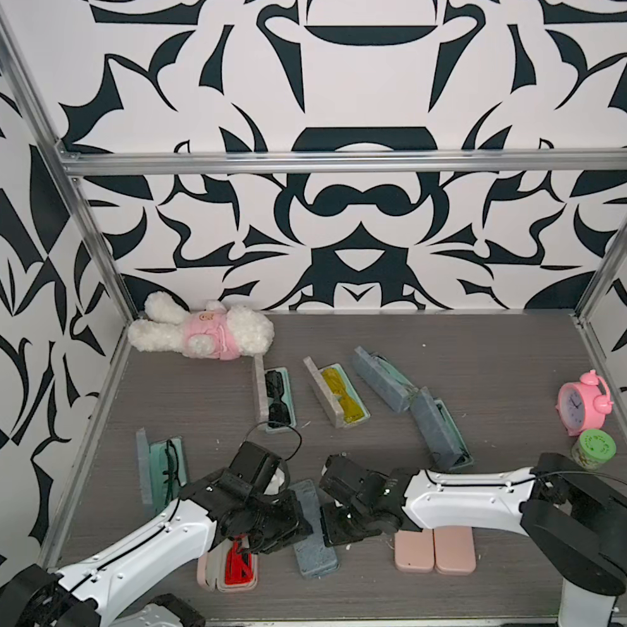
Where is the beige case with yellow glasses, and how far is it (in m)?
(339, 396), 1.050 m
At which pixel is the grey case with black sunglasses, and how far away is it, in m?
(275, 407), 1.030 m
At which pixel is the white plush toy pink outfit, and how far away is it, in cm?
(226, 334), 106.9 cm
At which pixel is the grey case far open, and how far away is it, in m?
(399, 392), 0.981 m
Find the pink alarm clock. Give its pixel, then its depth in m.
(583, 405), 0.944 m
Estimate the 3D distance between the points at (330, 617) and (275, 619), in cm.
9.0
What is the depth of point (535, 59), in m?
0.822
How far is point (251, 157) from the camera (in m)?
0.955
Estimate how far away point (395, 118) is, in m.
0.901
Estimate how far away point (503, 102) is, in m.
0.879
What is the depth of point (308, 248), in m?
1.131
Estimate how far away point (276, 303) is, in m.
1.243
